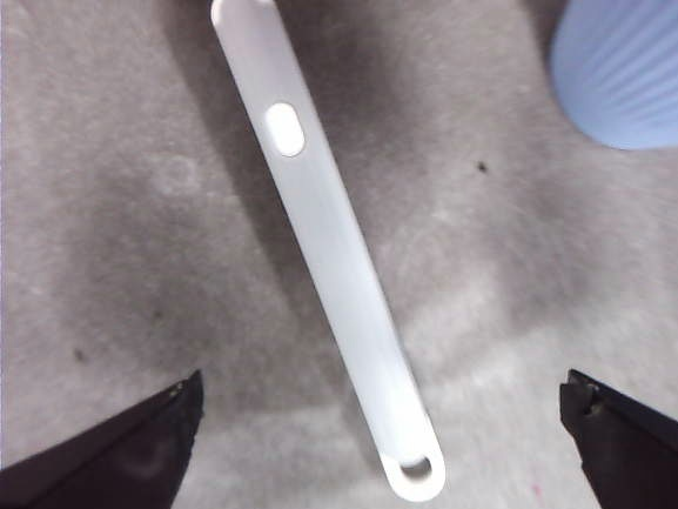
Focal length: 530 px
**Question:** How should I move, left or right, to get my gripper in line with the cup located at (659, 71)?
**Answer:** Right for the cup located at (659, 71).

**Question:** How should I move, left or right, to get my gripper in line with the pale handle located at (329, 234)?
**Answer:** Left for the pale handle located at (329, 234).

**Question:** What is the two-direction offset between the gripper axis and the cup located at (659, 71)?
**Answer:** To center the cup located at (659, 71) on the tool axis, the gripper moves 0.060 m right and 0.074 m up.

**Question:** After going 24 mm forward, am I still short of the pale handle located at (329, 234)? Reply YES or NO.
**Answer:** YES

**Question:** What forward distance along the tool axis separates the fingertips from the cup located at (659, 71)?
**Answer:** That'd be 0.011 m.

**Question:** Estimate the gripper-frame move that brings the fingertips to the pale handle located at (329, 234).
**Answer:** Go 0.017 m left, 0.029 m up and 0.043 m forward.

